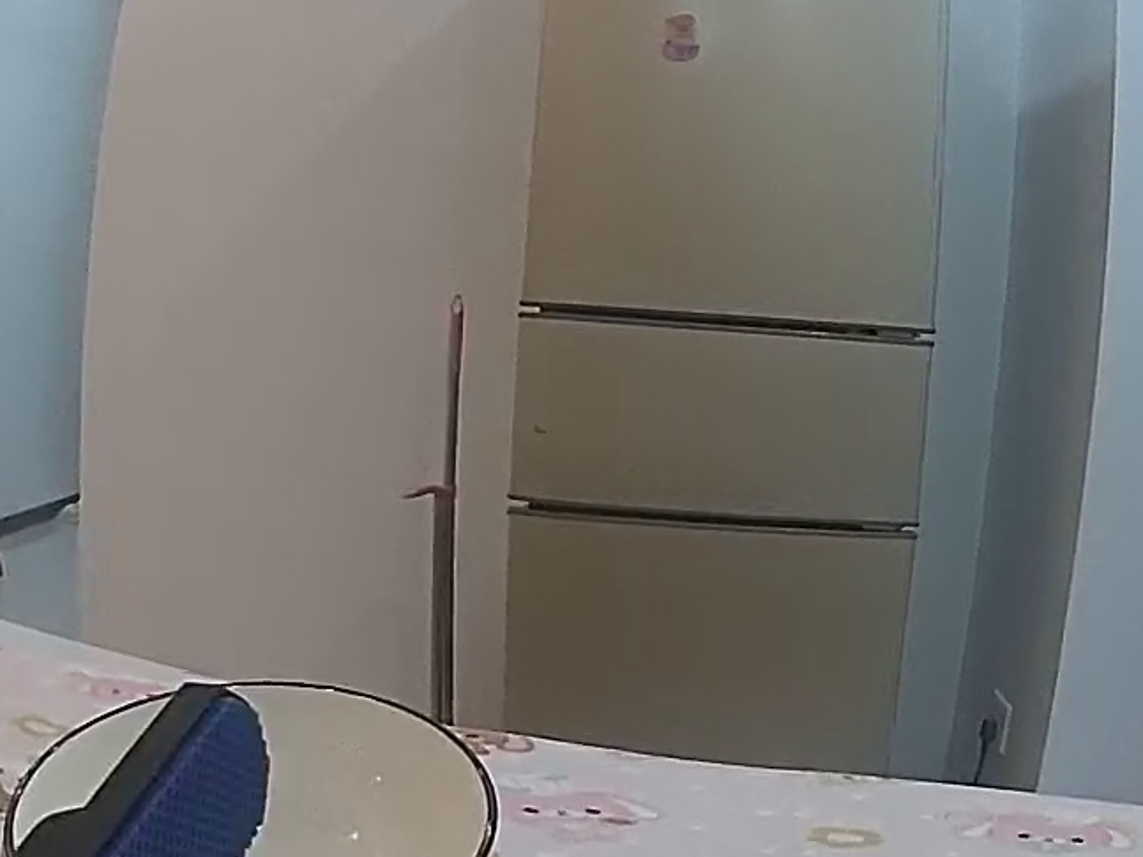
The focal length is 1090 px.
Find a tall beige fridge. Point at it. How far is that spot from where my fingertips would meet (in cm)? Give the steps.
Where the fingertips would meet: at (719, 680), depth ≈ 12.9 cm
Tall beige fridge: at (739, 50), depth ≈ 132.3 cm
Forward = object depth − fingertip depth = 132.3 − 12.9 = 119.4 cm
Right of the fingertips ≈ 3.5 cm
Down from the fingertips ≈ -45.2 cm
Straight-line distance = √(forward² + right² + down²) = √(119.4² + 3.5² + (-45.2)²) = 127.7 cm
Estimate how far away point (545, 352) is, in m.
1.339
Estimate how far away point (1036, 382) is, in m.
1.680
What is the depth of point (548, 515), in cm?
134.6
